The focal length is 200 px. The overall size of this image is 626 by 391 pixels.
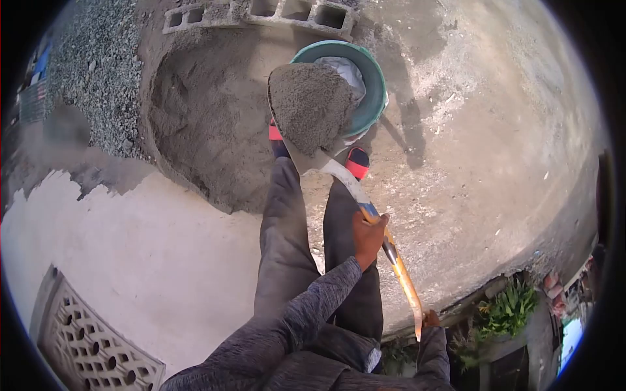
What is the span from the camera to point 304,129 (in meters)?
0.421

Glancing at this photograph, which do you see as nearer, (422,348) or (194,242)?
(422,348)

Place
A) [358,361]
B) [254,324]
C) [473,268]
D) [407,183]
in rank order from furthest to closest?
[473,268], [407,183], [358,361], [254,324]

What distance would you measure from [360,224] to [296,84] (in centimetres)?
34.4

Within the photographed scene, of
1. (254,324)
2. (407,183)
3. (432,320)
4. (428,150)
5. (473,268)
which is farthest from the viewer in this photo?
(473,268)

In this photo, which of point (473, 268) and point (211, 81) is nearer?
point (211, 81)

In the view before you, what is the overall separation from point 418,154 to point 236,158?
97.2 cm

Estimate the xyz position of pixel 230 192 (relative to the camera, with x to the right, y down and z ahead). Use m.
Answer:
(-0.458, -0.043, 1.172)

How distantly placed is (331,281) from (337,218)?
39.7cm

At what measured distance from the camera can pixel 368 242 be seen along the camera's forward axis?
420 millimetres

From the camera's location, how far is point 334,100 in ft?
1.377

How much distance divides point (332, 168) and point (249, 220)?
82.8 centimetres

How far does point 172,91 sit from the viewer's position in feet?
2.368

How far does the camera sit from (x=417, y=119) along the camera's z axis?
75.8cm

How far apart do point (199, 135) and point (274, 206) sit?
0.661m

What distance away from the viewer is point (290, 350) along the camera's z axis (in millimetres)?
276

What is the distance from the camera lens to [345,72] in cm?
64.1

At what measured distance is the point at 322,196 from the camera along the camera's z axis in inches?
45.66

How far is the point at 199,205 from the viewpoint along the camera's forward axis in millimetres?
1092

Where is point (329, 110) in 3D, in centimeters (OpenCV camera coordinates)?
(5.6, -20.6, 43.3)

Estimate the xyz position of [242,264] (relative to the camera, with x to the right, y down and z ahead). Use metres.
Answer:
(-0.318, 0.325, 0.942)

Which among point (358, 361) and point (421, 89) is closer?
point (358, 361)

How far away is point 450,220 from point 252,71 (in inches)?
58.28
